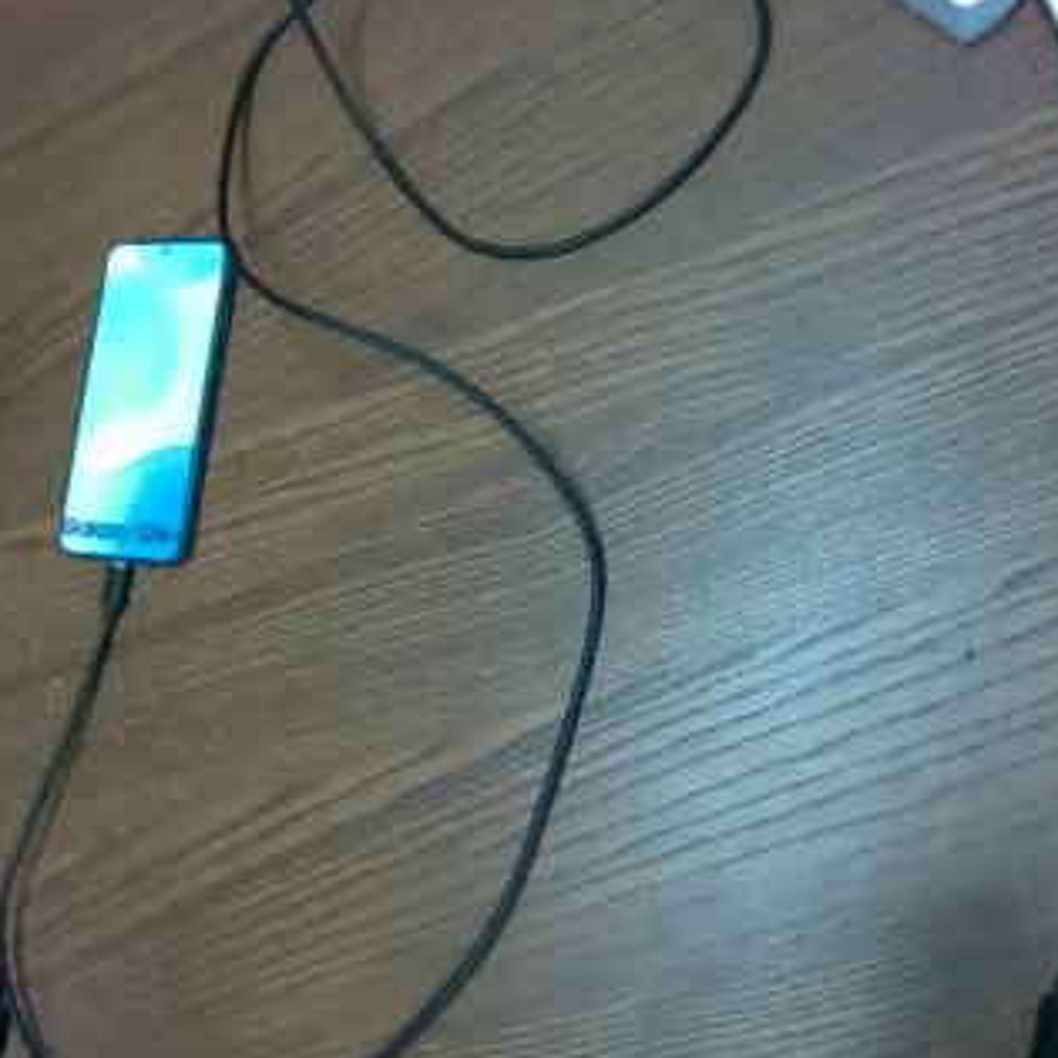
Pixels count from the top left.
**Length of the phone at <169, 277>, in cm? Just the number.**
15.8

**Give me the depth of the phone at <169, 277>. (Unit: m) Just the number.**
0.526

